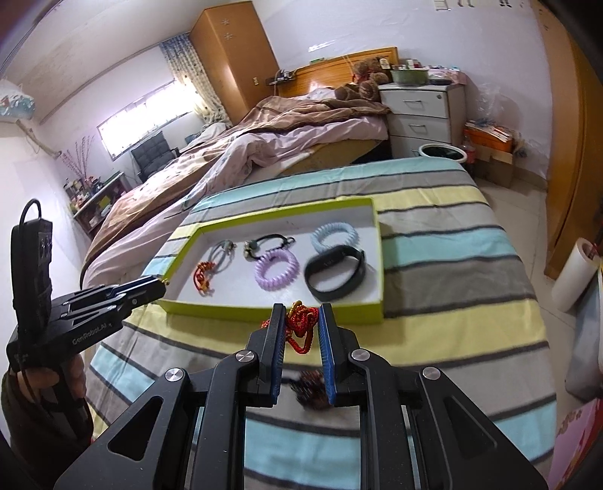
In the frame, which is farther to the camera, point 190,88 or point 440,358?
point 190,88

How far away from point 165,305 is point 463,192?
0.44 meters

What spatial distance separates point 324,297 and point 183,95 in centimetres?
323.5

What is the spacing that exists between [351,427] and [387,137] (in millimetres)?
1344

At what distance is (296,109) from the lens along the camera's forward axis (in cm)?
124.2

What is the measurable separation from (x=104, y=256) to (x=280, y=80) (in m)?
2.23

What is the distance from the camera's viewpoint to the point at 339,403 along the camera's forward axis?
2.49 inches

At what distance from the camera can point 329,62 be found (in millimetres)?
1445

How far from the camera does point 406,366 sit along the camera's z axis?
5.94 inches

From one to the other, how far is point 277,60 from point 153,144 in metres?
1.71

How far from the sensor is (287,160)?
936mm

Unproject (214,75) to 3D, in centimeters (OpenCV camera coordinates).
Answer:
(-102.9, -213.4, 204.8)

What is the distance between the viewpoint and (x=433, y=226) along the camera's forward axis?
0.24 m

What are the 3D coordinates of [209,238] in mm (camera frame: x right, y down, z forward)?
(-152, -25, 371)

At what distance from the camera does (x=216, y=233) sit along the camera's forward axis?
14.20 inches

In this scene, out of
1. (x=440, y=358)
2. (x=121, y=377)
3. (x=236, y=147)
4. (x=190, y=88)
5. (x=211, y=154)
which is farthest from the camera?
(x=190, y=88)

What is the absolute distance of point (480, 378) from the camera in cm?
11.6

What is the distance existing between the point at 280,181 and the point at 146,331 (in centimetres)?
36.9

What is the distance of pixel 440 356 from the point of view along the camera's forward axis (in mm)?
144

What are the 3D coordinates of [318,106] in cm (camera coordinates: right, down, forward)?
(11.2, -88.2, 119.8)

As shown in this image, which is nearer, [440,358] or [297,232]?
[440,358]

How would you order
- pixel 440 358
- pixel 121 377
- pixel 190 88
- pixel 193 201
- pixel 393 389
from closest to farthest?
pixel 393 389, pixel 440 358, pixel 121 377, pixel 193 201, pixel 190 88

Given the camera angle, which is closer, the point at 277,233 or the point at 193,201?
the point at 277,233
